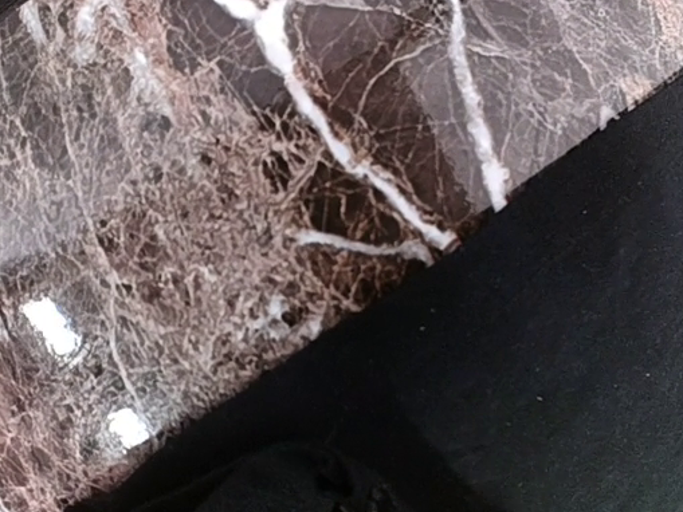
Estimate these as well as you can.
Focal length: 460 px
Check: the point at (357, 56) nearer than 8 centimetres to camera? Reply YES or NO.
NO
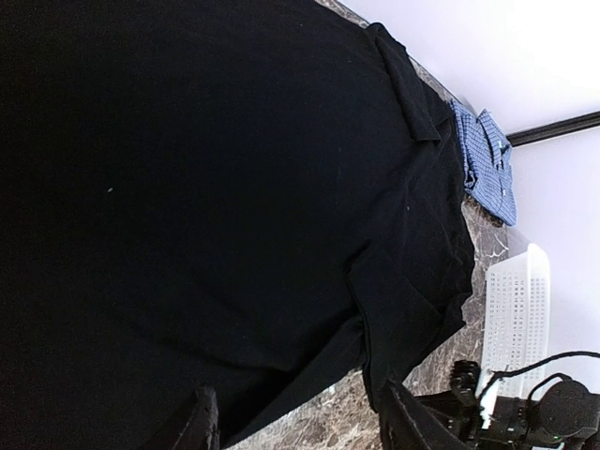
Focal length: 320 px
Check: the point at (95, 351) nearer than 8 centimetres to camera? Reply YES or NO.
NO
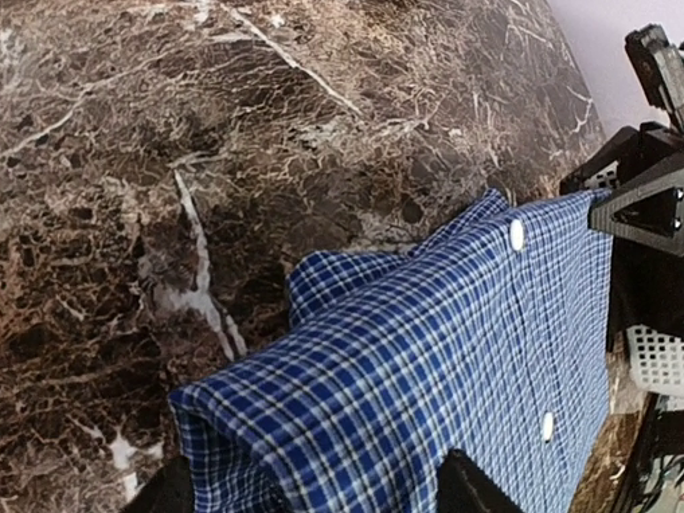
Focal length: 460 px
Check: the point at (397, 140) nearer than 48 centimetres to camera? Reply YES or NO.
YES
